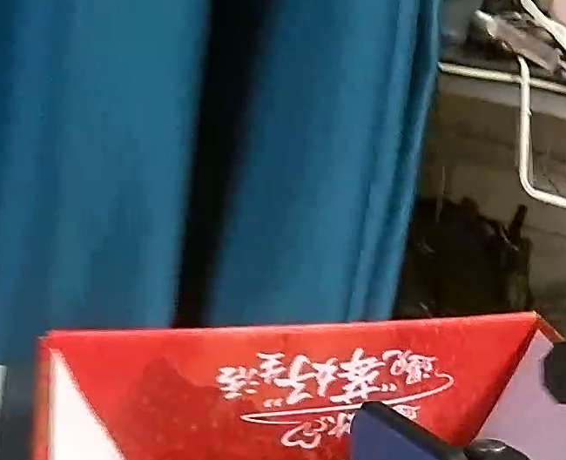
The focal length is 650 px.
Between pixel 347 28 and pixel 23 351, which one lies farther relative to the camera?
pixel 23 351

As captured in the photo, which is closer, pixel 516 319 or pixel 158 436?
pixel 158 436

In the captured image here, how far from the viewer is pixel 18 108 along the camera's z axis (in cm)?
36.5

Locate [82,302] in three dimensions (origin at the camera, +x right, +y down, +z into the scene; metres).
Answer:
(-0.146, 0.053, 0.460)

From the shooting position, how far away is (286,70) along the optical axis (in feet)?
1.440

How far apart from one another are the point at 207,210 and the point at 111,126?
0.387 feet

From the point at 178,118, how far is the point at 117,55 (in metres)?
0.062

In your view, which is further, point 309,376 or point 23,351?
point 23,351

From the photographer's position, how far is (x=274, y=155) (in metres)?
0.466

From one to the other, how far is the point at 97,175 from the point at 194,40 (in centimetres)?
10.7

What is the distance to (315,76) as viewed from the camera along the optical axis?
442 mm

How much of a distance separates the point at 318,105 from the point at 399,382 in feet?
0.639

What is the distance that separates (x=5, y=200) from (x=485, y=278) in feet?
2.437

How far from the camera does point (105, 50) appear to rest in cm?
36.1

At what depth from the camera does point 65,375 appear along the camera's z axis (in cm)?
30.8

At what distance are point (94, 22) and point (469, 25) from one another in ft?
1.474

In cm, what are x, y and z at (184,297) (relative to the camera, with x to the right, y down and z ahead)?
(-7.9, 5.4, 51.8)

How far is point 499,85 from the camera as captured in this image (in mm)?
577

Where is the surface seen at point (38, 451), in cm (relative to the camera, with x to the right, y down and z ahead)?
(-9.6, 9.0, 23.8)

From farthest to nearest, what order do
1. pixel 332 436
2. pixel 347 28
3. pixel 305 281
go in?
pixel 305 281 → pixel 347 28 → pixel 332 436

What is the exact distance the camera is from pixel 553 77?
56.9cm

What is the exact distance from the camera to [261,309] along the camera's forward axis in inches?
20.52

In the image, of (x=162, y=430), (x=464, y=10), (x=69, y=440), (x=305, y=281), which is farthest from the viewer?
(x=464, y=10)
